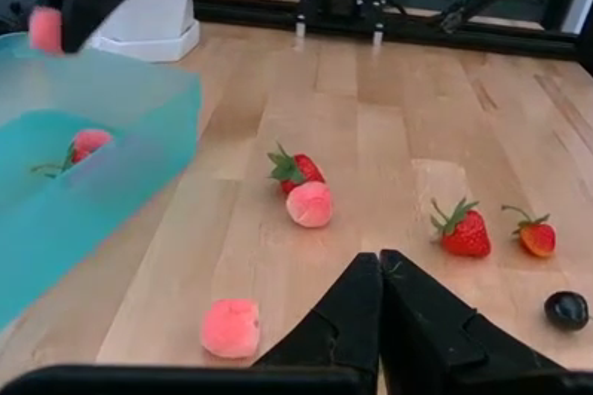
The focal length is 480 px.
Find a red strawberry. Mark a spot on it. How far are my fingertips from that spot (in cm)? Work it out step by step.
Where the fingertips would meet: pixel (379, 274), depth: about 11.0 cm
Red strawberry: pixel (464, 235), depth: about 32.6 cm
Ahead = object depth - fingertip depth = 32.6 - 11.0 = 21.6 cm
Right of the fingertips: about 7.8 cm
Down from the fingertips: about 1.1 cm
Total distance = sqrt(ahead^2 + right^2 + down^2) = sqrt(21.6^2 + 7.8^2 + 1.1^2) = 23.0 cm
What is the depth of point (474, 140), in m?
0.480
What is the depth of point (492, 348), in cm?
6.2
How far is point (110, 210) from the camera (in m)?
0.312
